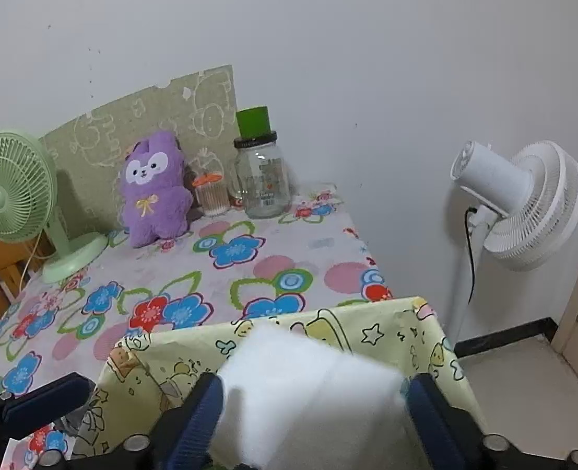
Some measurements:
Operator: Which of the white floor fan at x=521, y=204 and the blurred white folded cloth at x=318, y=418 is at the front, depth-wise?
Options: the blurred white folded cloth | the white floor fan
Robot: the blurred white folded cloth
Operator: Relative to the camera, is the yellow cartoon-print fabric bin at x=386, y=327 nearer than the spot at pixel x=373, y=248?
Options: Yes | No
Robot: Yes
Operator: Quick one: how much further out is the spot at pixel x=99, y=149 than the spot at pixel x=504, y=198?
Options: 6.8 centimeters | 9.6 centimeters
Robot: 9.6 centimeters
Operator: what is distance between the spot at pixel x=391, y=200 and the white floor fan at x=521, y=204
Options: 30.0 centimeters | 59.7 centimeters | 15.1 centimeters | 118.8 centimeters
Robot: 30.0 centimeters
Operator: From the camera, how far is the spot at pixel x=425, y=196?
Options: 36.5 centimeters | 72.0 centimeters | 18.5 centimeters
Robot: 72.0 centimeters
Operator: Of the spot at pixel x=248, y=157 and the spot at pixel x=391, y=200, which sits deeper in the scene?
Options: the spot at pixel x=391, y=200 | the spot at pixel x=248, y=157
Robot: the spot at pixel x=391, y=200
Operator: Using depth, how far is the yellow cartoon-print fabric bin at x=386, y=327 from the blurred white folded cloth at x=318, y=418?
Options: 27.2 centimeters | 15.0 centimeters | 8.3 centimeters | 49.3 centimeters
Robot: 8.3 centimeters
